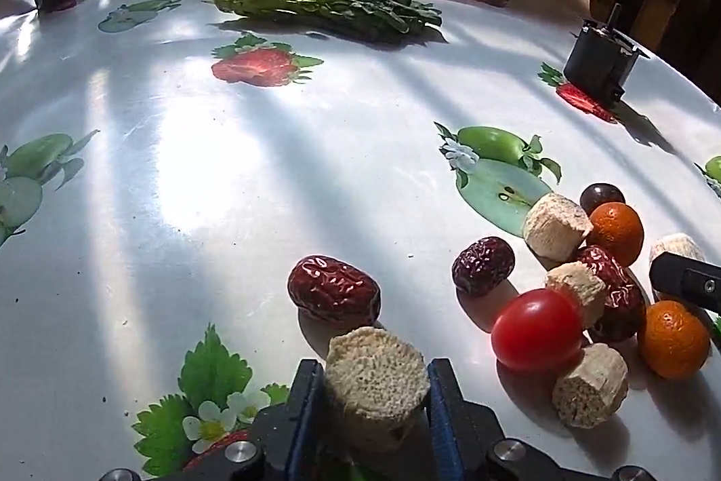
farther target (the beige chunk located at (378,381), the orange located at (675,342)): The orange.
width of the beige chunk located at (378,381): 27 millimeters.
